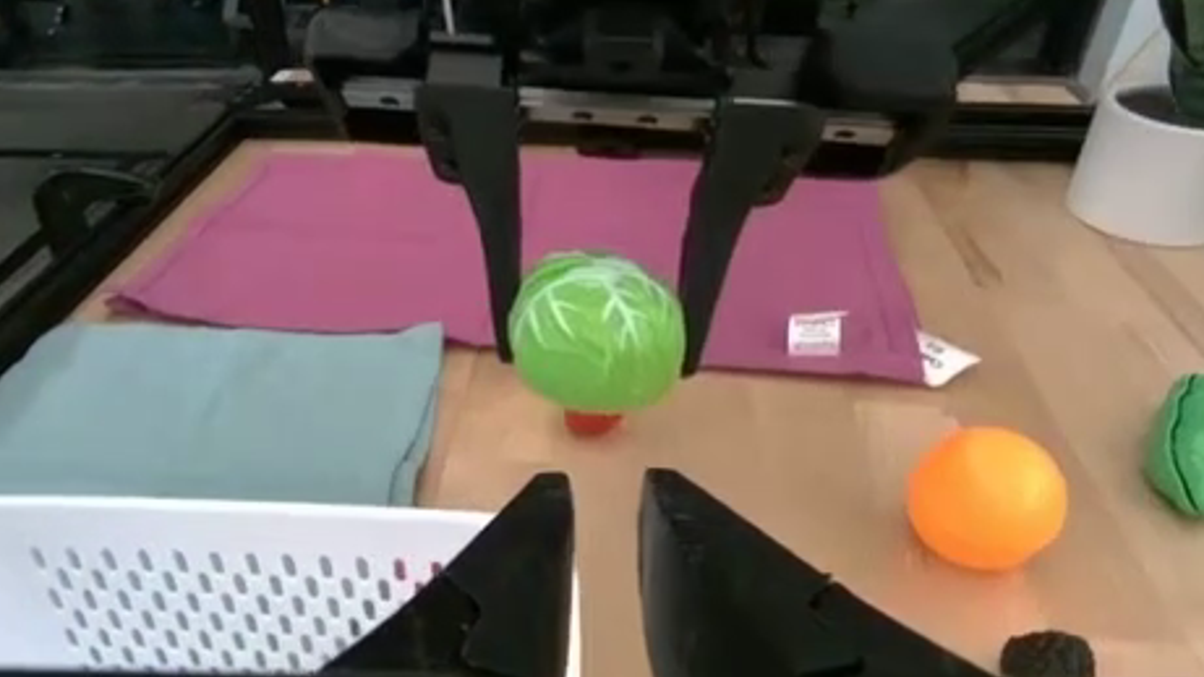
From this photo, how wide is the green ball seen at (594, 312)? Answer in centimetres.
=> 4.7
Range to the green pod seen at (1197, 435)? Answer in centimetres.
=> 35.1
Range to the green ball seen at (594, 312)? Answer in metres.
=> 0.222
